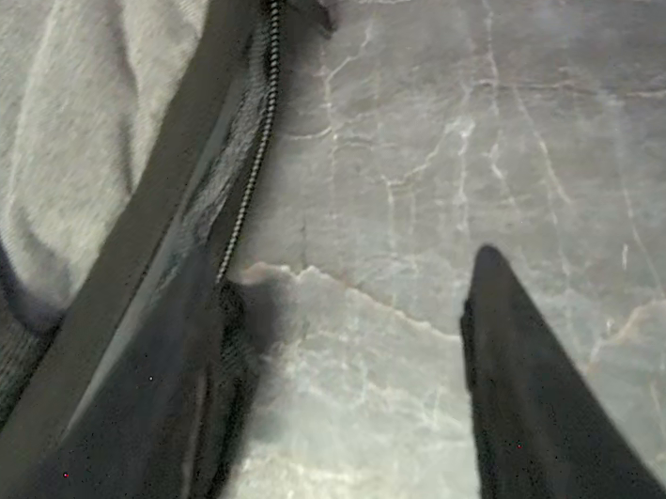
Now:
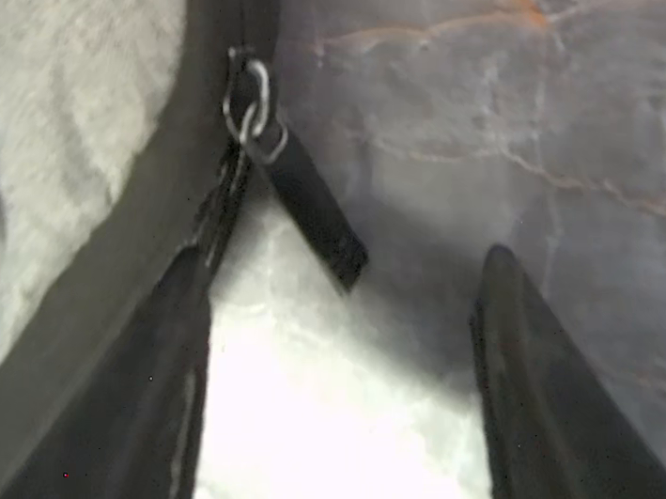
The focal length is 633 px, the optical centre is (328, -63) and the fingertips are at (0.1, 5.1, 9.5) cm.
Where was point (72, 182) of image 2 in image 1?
[174, 31]
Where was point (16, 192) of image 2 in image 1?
[142, 50]
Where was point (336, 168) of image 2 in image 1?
[356, 24]
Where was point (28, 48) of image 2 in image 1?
out of view
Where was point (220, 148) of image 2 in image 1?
out of view
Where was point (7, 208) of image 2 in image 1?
[136, 70]
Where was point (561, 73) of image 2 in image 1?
out of view
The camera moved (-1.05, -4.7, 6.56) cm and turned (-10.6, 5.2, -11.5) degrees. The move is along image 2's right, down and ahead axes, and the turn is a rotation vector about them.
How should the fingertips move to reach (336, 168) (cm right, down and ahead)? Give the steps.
In image 1: (356, 24)
Lens distortion: small
Without the rotation = (356, 24) rotated by (10.6, -5.2, 11.5) degrees = (293, -95)
Parallax in y = -95 - 168 = -263 px
Pixels from centre = -95 - (-63) = -32 px
Depth = (focal length * move down - pixels from centre * move ahead) / parallax = (633 * (-4.7) - (-32) * 6.56) / (-263) = (-2975.1 - (-209.92)) / (-263) = -2765.18 / (-263) = 10.5 cm
Right of the camera ≈ 0.1 cm
Down from the camera ≈ 3.6 cm
From the fingertips = (right, down, depth) - fingertips = (0.1, 3.6, 10.5) - (0.1, 5.1, 9.5) = (0.0, -1.5, 1.0) cm
Is that point where the fingertips would close? no
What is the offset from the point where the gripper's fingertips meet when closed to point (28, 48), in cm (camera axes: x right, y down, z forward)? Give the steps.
In image 1: out of view, so can't triangulate
Depth by eye ≈ 10.7 cm
Right of the camera = (x - centre x) * depth / focal length = (28 - 328) * 10.7 / 633 = -5.1 cm
Down from the camera = (y - centre y) * depth / focal length = (48 - (-63)) * 10.7 / 633 = 1.9 cm
From the fingertips = (right, down, depth) - fingertips = (-5.1, 1.9, 10.7) - (0.1, 5.1, 9.5) = (-5.2, -3.2, 1.2) cm
Is that point where the fingertips would close? no
